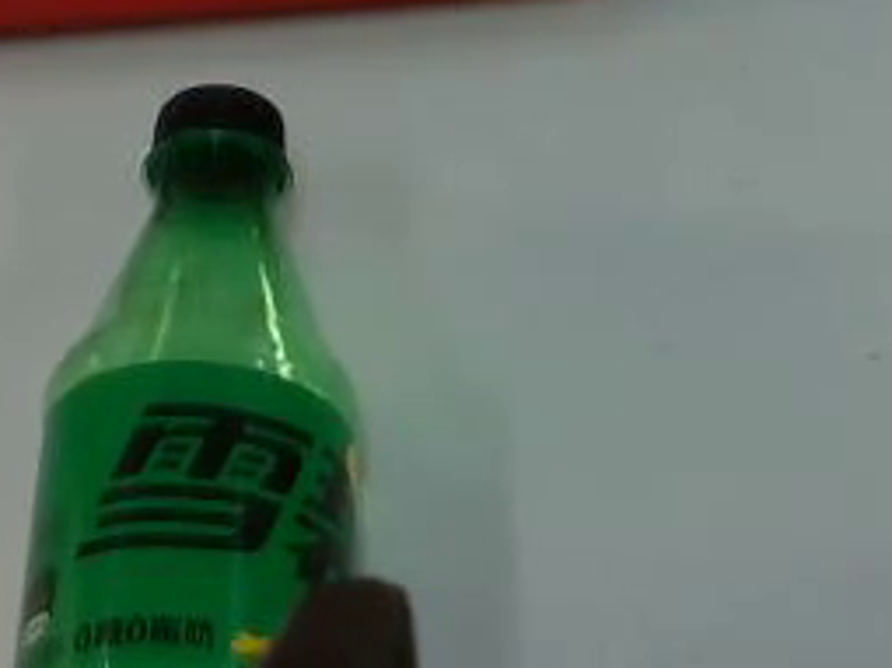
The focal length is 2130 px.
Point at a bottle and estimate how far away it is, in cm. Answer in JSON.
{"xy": [197, 473], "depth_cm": 37.7}
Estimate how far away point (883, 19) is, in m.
0.518
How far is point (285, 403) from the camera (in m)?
0.393
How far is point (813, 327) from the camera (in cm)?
46.2
